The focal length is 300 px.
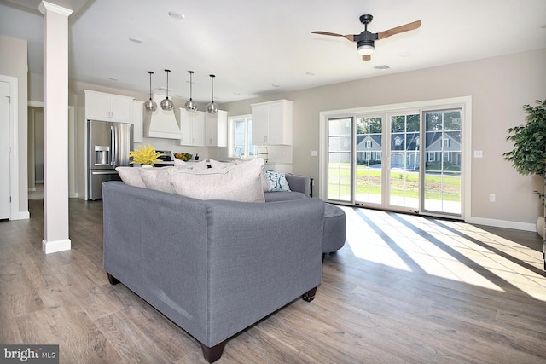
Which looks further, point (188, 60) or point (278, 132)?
point (278, 132)

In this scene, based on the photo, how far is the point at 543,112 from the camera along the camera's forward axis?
3404 millimetres

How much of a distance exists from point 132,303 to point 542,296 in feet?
9.32

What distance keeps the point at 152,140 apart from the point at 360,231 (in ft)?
19.9

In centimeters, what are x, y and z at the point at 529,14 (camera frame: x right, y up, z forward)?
(286, 186, 330)

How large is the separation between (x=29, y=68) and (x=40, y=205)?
267cm

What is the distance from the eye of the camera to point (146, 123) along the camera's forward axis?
746 centimetres

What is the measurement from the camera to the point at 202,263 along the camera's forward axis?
131cm

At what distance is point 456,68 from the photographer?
4.84 metres

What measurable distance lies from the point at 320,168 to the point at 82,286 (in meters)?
5.18

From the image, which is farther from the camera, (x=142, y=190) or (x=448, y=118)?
(x=448, y=118)

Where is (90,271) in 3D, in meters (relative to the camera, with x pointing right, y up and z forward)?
(-1.54, -0.76, 2.51)

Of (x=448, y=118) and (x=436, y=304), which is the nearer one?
(x=436, y=304)

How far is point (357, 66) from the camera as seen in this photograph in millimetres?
5180

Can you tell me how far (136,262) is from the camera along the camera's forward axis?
1.85m

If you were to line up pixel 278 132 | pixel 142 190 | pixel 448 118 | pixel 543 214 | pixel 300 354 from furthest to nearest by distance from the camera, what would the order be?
pixel 278 132 > pixel 448 118 > pixel 543 214 > pixel 142 190 > pixel 300 354

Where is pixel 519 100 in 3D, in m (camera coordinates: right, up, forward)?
(3.59, 1.19, 4.31)

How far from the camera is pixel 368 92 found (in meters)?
5.84

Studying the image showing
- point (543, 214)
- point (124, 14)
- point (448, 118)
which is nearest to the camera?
point (124, 14)

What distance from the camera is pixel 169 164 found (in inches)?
283

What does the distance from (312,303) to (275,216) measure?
0.81m

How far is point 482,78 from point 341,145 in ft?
8.65

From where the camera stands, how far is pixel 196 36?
3963 millimetres
